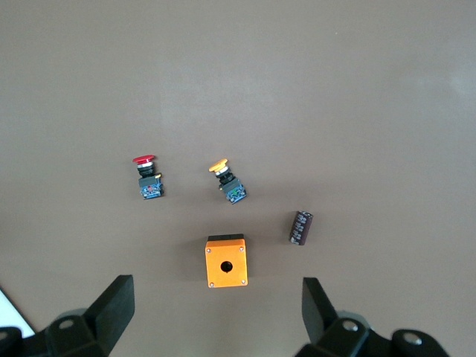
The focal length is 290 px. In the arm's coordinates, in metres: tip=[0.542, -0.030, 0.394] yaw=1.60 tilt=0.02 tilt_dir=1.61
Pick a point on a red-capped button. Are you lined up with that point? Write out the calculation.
Red-capped button: at (141, 160)
Where the gripper would land: (228, 188)
Gap right in the image: about -0.156 m
Gap up in the image: about 0.056 m
Image right, in the arm's axes = (cos(yaw), sin(yaw)) = (cos(1.60), sin(1.60)) = (-0.029, 1.000)
Image up, in the arm's axes = (-sin(yaw), cos(yaw)) = (-1.000, -0.029)
Move = gap right * image right + gap up * image up = -0.156 * (-0.029, 1.000) + 0.056 * (-1.000, -0.029) = (-0.051, -0.158) m
New position = tip + move = (0.542, -0.030) + (-0.051, -0.158) = (0.491, -0.188) m
Length of the move = sqrt((-0.051)^2 + (-0.158)^2) = 0.166 m
Lined up (within 0.02 m)? 0.166 >= 0.02, so no
